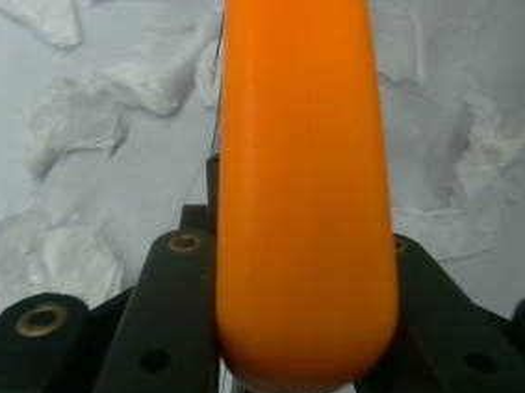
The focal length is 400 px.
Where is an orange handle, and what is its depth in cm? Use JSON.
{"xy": [307, 303], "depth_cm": 6.1}
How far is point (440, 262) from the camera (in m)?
0.162
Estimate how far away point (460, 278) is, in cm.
16.0
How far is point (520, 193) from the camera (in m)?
0.166
